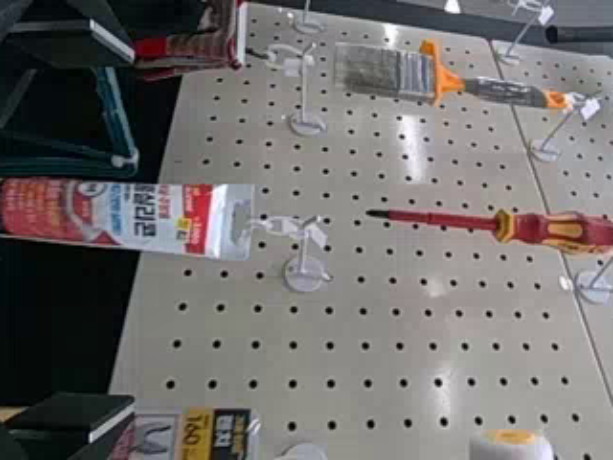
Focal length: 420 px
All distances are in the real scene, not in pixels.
**how far between pixel (612, 64) and pixel (529, 365)**
52.8 cm

**Where in the image can you see a hook?**
(594, 286)

**Am I right that pixel (190, 92) is closer to the camera than the pegboard at pixel (502, 368), or not? Write 1 for yes and 0 for no.**
0

**Between the screwdriver at pixel (543, 227) and pixel (594, 367), which is further from where the shot was taken?**
pixel (594, 367)

